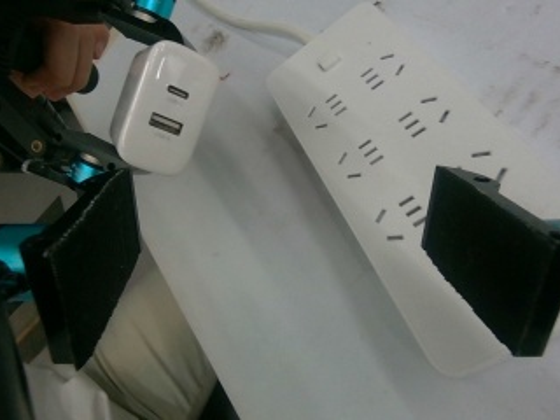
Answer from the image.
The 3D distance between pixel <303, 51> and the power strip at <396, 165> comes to 0.114 m.
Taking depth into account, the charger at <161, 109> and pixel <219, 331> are 0.162 m apart.
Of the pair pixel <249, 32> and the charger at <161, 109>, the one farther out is pixel <249, 32>.
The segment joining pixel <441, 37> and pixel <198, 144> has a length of 0.197 m.
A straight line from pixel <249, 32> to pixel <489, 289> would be 0.328 m long.
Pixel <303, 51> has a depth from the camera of 0.264 m.
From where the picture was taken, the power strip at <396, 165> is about 0.203 m away.
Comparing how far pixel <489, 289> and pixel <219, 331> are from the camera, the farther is pixel <219, 331>.
